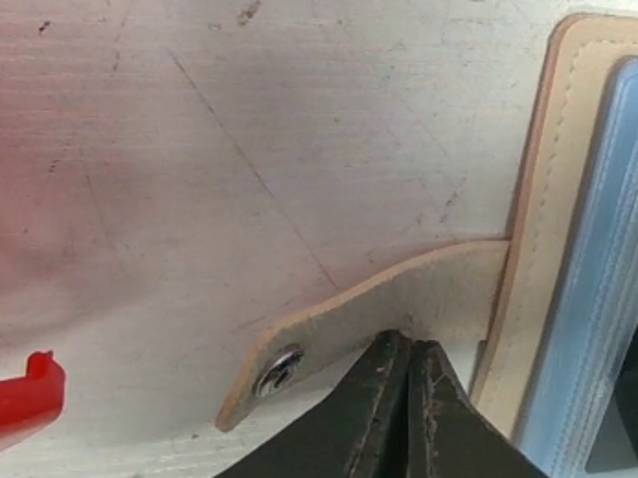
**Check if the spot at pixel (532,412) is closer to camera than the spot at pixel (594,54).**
No.

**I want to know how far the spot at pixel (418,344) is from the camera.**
In this image, the depth of the spot at pixel (418,344) is roughly 13.6 cm.

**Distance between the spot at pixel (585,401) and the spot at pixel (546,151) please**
The vector from the spot at pixel (585,401) to the spot at pixel (546,151) has a length of 5.6 cm.

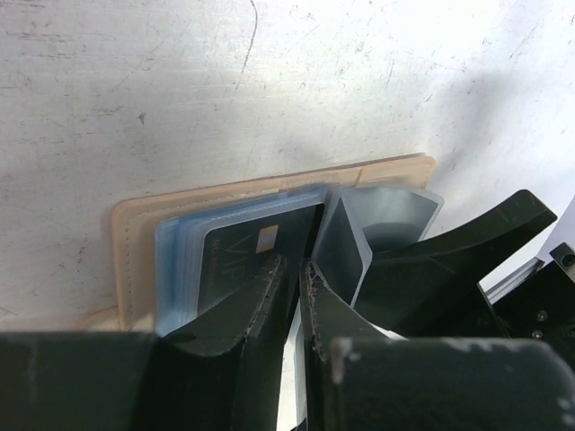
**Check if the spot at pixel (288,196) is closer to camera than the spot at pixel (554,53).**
Yes.

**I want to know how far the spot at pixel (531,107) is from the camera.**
In this image, the depth of the spot at pixel (531,107) is roughly 26.3 cm.

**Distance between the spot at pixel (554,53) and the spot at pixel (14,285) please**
The vector from the spot at pixel (554,53) to the spot at pixel (14,285) has a length of 30.6 cm.

